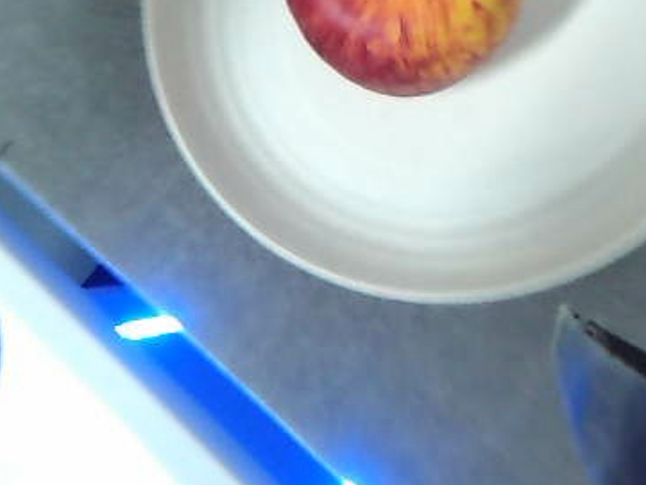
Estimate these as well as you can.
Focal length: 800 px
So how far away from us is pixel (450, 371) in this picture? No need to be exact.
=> around 29 cm
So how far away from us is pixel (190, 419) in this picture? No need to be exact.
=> around 32 cm
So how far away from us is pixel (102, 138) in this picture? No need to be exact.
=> around 31 cm
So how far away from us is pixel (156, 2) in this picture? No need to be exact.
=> around 28 cm
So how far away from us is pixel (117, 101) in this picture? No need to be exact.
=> around 31 cm
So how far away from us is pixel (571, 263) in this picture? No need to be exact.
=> around 26 cm
